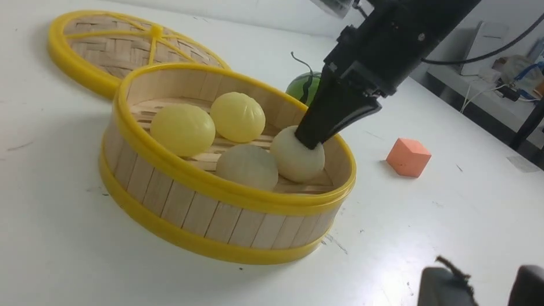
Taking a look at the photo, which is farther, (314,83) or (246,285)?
(314,83)

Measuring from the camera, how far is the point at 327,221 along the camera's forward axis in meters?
0.446

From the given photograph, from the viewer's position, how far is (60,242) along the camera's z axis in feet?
1.190

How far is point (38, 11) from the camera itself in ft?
2.197

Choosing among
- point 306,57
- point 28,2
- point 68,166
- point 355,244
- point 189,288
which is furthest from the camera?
point 306,57

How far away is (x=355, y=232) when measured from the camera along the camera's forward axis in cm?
51.7

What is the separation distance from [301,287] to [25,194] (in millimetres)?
221

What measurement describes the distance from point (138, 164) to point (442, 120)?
694 millimetres

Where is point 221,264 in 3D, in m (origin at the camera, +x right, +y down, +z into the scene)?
(-0.039, 0.087, 0.405)

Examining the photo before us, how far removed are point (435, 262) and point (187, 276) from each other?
271mm

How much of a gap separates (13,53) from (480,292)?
20.93 inches

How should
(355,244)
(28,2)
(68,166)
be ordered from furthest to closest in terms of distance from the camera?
1. (28,2)
2. (355,244)
3. (68,166)

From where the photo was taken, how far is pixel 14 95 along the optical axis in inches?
19.33

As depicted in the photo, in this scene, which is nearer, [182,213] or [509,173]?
[182,213]

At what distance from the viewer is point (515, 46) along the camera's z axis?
1.794m

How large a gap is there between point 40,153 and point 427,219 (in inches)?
16.13

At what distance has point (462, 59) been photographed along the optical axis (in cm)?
156.4

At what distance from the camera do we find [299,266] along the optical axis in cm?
43.9

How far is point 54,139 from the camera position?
0.458 meters

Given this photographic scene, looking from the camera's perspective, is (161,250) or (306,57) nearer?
(161,250)

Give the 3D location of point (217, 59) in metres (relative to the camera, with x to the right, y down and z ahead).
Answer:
(-0.073, -0.126, 0.710)

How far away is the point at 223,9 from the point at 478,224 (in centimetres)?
56.3

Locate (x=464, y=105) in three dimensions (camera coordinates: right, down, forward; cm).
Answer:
(52.0, -12.8, 142.2)
